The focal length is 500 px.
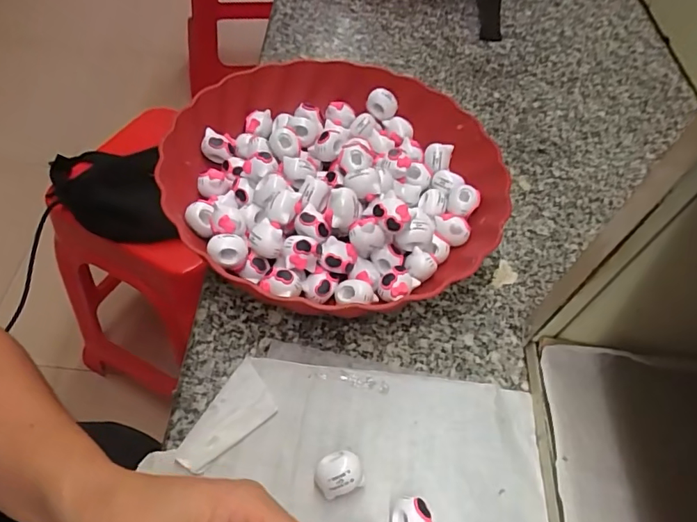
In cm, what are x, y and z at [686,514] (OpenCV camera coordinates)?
(18.5, 14.0, 28.0)

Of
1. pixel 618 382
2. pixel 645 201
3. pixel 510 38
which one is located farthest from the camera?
pixel 510 38

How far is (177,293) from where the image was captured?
679 millimetres

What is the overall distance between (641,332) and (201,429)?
258 millimetres

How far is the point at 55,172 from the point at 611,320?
0.72 metres

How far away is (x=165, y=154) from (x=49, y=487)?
0.767ft

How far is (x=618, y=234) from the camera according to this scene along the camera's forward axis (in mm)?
255

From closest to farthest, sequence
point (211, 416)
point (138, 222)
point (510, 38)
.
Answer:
point (211, 416)
point (510, 38)
point (138, 222)

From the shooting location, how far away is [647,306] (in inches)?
11.23

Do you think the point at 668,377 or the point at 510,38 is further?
the point at 510,38

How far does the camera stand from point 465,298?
36.3cm

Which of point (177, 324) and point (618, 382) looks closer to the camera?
point (618, 382)

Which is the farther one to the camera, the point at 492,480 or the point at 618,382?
the point at 618,382

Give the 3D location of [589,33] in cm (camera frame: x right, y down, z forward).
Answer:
(27.3, -25.8, 62.6)

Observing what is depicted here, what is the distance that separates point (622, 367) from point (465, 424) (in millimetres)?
102

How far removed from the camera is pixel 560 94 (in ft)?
1.78

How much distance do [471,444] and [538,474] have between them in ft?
0.13

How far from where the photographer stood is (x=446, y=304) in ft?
1.17

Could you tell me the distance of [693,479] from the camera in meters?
0.29

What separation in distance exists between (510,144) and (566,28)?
238 mm

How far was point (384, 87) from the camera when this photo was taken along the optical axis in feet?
1.44

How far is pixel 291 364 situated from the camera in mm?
305

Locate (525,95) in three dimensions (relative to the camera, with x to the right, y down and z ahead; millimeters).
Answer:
(174, -163, 534)
